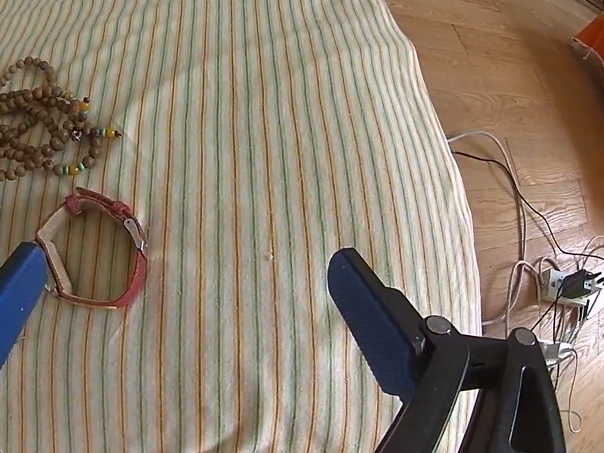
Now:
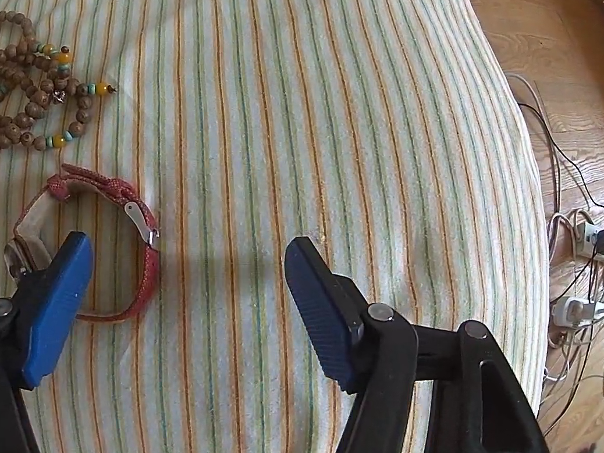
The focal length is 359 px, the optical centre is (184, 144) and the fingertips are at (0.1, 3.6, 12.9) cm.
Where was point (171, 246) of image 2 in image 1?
[155, 255]
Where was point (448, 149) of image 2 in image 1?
[380, 195]
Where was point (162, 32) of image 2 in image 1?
[160, 91]
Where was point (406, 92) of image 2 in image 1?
[348, 150]
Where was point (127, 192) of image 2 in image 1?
[127, 211]
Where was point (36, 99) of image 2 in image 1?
[59, 135]
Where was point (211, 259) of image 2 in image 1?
[185, 267]
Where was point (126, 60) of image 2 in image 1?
[130, 111]
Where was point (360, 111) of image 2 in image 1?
[308, 164]
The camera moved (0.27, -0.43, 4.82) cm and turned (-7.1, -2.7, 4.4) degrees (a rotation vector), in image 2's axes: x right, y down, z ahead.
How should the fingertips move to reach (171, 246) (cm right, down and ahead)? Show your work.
Same point in image 1: (155, 255)
Lens distortion: small
Corrected for the turn = (155, 255) rotated by (7.1, 2.7, -4.4) degrees = (179, 209)
Disparity in y = 209 - 246 = -37 px
Pixels from centre = 209 - 144 = 65 px
Depth = (focal length * move down - pixels from centre * move ahead) / disparity = (359 * (-0.43) - 65 * 4.82) / (-37) = (-154.37 - 313.3) / (-37) = -467.67 / (-37) = 12.6 cm
Right of the camera = (x - centre x) * depth / focal length = (171 - 184) * 12.6 / 359 = -0.5 cm
Down from the camera = (y - centre y) * depth / focal length = (246 - 144) * 12.6 / 359 = 3.6 cm
Offset = (right, down, depth) - fingertips = (-0.5, 3.6, 12.6) - (0.1, 3.6, 12.9) = (-0.6, 0.0, -0.3) cm
Between the fingers? yes
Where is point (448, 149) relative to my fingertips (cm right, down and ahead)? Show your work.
Same point in image 1: (380, 195)
Lens distortion: too large to triangulate
Depth ≈ 13.0 cm
Right of the camera ≈ 11.9 cm
Down from the camera ≈ 0.2 cm
Offset = (right, down, depth) - fingertips = (11.9, 0.2, 13.0) - (0.1, 3.6, 12.9) = (11.8, -3.4, 0.1) cm
Between the fingers? no
